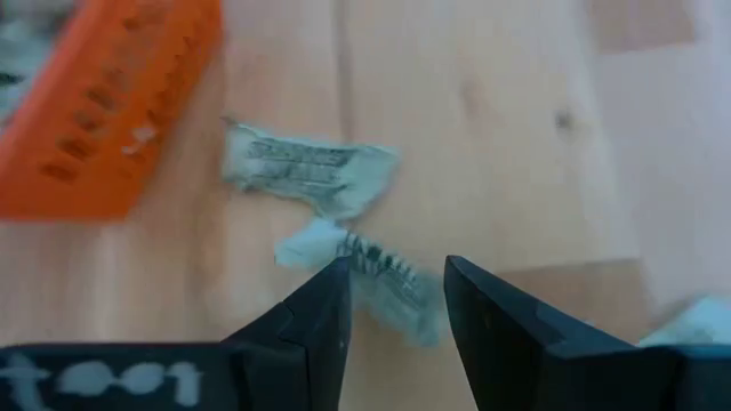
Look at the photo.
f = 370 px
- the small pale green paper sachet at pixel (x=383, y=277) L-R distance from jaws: 0.006 m left
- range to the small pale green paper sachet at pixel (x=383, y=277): 0.108 m
